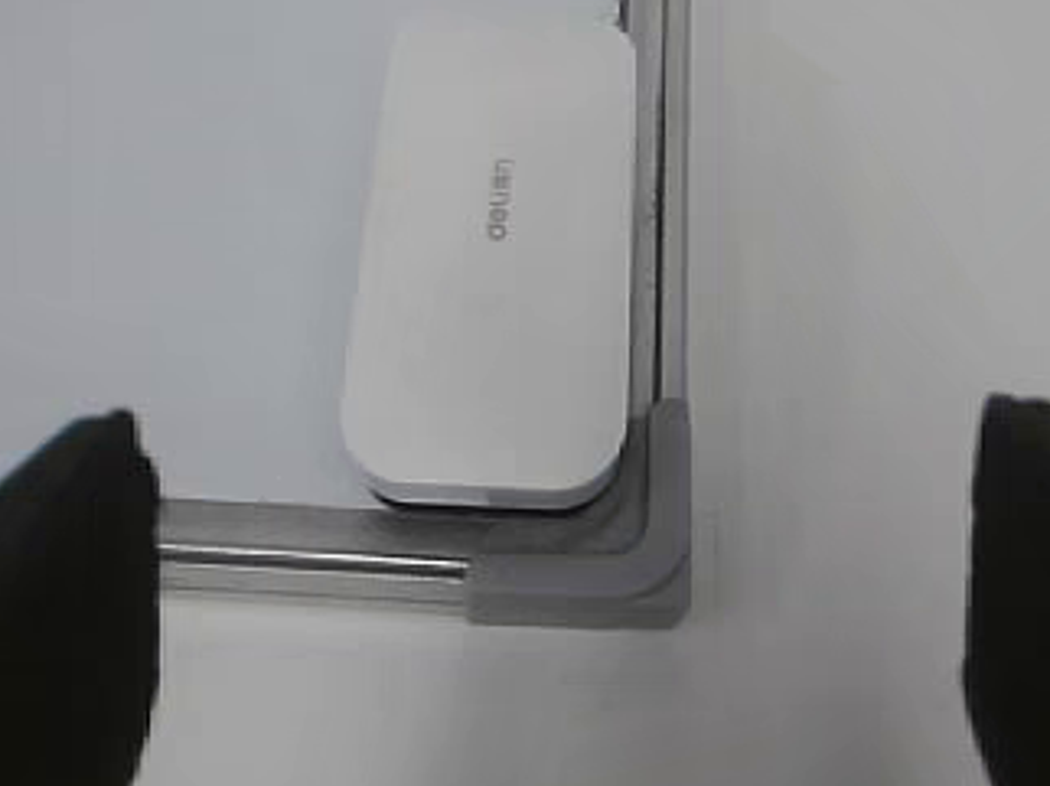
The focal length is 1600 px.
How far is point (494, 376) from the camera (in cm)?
33.6
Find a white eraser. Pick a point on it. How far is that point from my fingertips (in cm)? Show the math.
Where the fingertips would meet: at (559, 517), depth ≈ 12.1 cm
White eraser: at (490, 324), depth ≈ 34.4 cm
Ahead = object depth - fingertip depth = 34.4 - 12.1 = 22.3 cm
Right of the fingertips ≈ -1.7 cm
Down from the fingertips ≈ 0.5 cm
Distance = sqrt(ahead^2 + right^2 + down^2) = sqrt(22.3^2 + (-1.7)^2 + 0.5^2) = 22.4 cm
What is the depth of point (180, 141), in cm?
40.7
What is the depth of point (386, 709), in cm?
32.9
